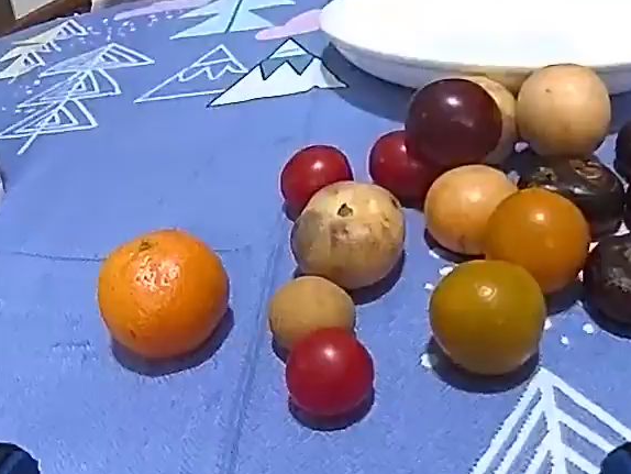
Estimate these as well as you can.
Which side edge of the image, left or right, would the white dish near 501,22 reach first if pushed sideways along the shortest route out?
Right.
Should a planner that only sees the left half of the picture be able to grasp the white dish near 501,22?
No.
